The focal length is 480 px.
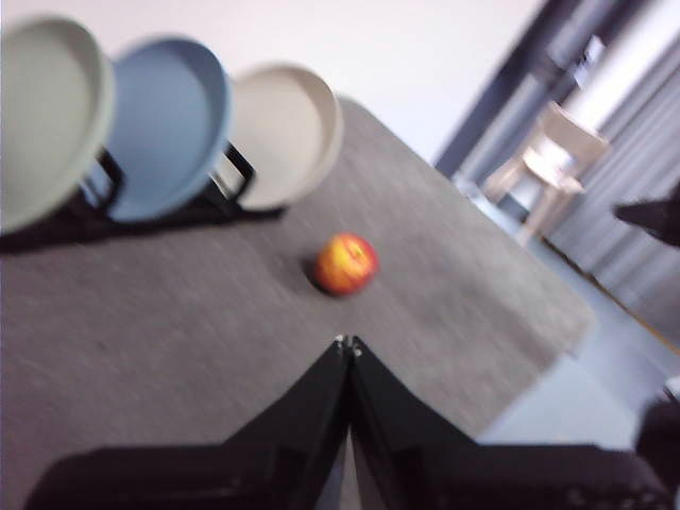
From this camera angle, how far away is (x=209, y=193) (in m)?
0.58

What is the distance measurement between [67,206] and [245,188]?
0.19m

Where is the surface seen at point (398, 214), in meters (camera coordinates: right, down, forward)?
(0.089, -0.073, 0.837)

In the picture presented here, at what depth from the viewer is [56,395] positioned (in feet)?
1.14

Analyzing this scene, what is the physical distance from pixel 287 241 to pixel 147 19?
0.43m

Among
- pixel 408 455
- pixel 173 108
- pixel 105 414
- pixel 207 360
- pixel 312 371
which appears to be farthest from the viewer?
pixel 173 108

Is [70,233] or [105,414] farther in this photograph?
[70,233]

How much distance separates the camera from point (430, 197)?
3.161ft

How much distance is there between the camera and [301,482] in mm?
72

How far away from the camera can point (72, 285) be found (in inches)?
16.54

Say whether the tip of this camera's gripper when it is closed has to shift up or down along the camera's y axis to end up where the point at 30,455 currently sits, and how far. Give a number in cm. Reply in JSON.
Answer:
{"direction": "down", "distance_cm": 10.2}

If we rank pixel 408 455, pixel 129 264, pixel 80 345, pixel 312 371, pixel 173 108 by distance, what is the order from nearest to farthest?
1. pixel 408 455
2. pixel 312 371
3. pixel 80 345
4. pixel 129 264
5. pixel 173 108

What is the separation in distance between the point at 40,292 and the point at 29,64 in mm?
208

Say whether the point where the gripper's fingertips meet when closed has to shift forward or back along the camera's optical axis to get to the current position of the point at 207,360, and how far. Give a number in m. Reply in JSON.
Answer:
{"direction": "forward", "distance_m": 0.295}

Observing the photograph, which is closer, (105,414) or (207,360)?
(105,414)

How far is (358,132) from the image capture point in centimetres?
104.1

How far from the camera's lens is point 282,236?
24.51 inches

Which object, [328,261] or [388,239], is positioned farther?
[388,239]

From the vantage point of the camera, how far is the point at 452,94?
58.58 inches

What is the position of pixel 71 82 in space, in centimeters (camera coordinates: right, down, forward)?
(-23.8, -15.0, 41.8)

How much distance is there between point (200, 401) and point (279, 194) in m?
0.27

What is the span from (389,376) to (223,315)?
394mm

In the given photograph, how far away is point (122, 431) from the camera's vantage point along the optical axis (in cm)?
34.9

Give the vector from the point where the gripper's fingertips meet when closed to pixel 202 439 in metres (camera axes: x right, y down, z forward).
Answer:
(-0.111, 0.114, 0.240)

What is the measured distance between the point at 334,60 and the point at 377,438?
108.0cm

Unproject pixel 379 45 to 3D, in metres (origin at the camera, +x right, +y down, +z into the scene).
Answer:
(0.074, -0.487, 1.117)

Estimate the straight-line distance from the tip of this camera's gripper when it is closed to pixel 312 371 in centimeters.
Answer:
2.6
